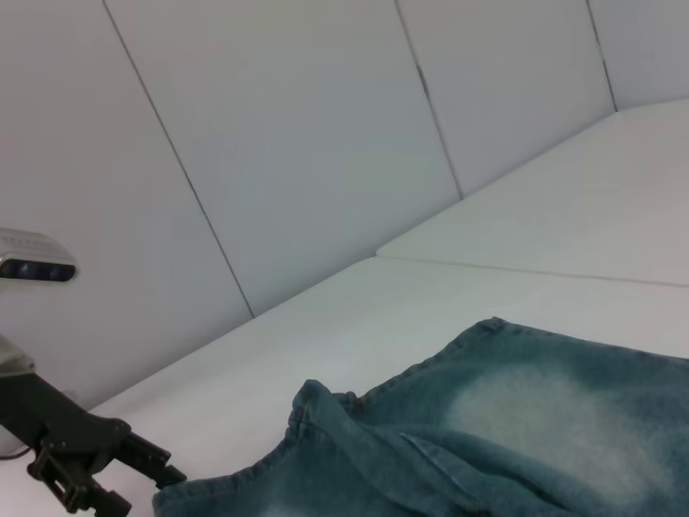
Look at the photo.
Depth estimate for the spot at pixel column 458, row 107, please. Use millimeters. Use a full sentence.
In this image, the depth of the spot at pixel column 458, row 107 is roughly 1037 mm.
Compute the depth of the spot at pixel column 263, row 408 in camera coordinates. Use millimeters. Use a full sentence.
In camera coordinates, the spot at pixel column 263, row 408 has a depth of 626 mm.
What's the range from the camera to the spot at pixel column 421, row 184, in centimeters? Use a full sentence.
Seen from the camera, the spot at pixel column 421, row 184 lies at a depth of 102.3 cm.
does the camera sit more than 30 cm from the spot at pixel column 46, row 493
yes
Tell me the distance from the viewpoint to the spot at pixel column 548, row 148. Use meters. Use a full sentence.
From the viewpoint of this photo, the spot at pixel column 548, row 148 is 1.128 m away.
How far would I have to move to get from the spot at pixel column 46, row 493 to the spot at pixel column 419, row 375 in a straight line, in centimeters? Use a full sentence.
A straight line from the spot at pixel column 46, row 493 to the spot at pixel column 419, row 375 would be 38.6 cm long.
